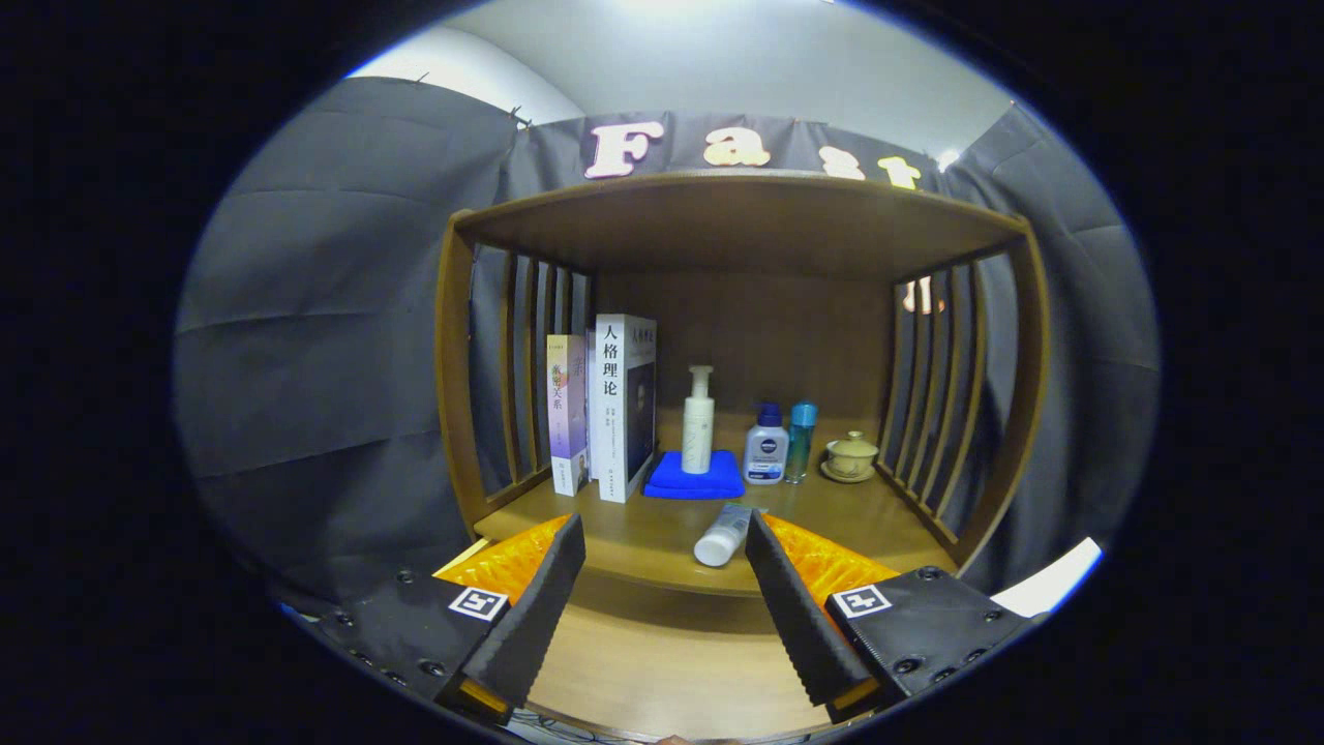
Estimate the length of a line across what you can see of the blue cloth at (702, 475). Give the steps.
Actual size ≈ 12.2 cm
Opposite edges: (652, 475), (740, 475)
Size in the image = 740 − 652 = 88 px
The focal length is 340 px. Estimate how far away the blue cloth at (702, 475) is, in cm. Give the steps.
Depth = focal length × actual size ÷ size in the image = 340 × 12.2 ÷ 88 = 47.1 cm
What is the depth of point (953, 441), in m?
0.290
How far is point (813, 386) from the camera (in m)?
0.532
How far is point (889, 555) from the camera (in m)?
0.262
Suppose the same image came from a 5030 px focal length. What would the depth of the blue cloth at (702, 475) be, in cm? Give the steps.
Depth = focal length × actual size ÷ size in the image = 5030 × 12.2 ÷ 88 = 697.3 cm
